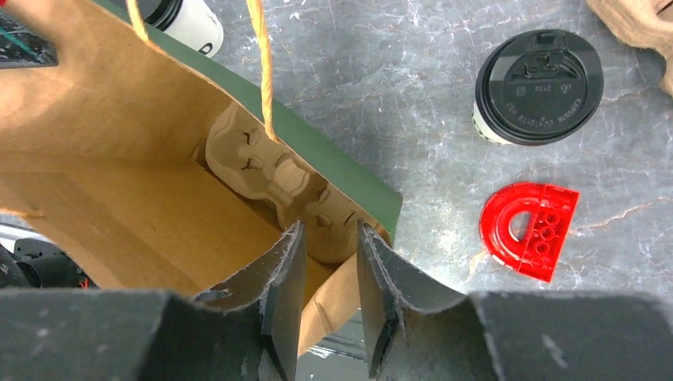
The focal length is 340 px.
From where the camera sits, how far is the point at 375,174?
405mm

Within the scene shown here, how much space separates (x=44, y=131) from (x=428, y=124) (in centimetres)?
34.1

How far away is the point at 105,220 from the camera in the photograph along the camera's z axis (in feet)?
0.701

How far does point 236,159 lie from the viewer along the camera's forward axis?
0.385 metres

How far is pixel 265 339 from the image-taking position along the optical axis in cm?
6.3

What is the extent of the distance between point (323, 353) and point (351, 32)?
387 mm

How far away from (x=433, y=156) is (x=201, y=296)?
13.84 inches

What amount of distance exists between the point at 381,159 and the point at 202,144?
0.664 ft

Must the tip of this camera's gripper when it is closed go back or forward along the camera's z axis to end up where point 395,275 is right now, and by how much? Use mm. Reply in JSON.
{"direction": "back", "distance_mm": 60}

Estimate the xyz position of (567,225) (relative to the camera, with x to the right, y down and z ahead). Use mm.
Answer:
(231, 34, 339)

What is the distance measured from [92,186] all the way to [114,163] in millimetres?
48

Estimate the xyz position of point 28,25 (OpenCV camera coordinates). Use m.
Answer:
(-0.160, -0.087, 0.178)

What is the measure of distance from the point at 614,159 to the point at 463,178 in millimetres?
150

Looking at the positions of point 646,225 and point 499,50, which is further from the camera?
point 646,225

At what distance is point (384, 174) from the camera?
40.2 cm

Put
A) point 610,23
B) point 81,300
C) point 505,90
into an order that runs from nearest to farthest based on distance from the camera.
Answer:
point 81,300, point 505,90, point 610,23

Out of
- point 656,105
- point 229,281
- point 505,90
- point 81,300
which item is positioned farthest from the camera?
point 656,105

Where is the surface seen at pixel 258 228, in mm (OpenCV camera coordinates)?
(-79, 38, 354)

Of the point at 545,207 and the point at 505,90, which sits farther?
the point at 545,207

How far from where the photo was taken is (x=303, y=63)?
42.0cm

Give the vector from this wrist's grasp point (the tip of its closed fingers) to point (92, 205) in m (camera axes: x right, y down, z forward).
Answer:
(-0.153, -0.008, 0.067)

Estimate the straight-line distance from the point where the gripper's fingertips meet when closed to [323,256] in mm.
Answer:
235

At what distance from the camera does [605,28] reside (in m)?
0.352

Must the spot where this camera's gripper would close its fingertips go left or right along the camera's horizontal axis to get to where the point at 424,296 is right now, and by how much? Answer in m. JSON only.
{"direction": "right", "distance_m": 0.021}

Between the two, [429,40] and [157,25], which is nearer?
[157,25]

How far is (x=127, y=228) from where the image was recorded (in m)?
0.221

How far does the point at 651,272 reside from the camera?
346 millimetres
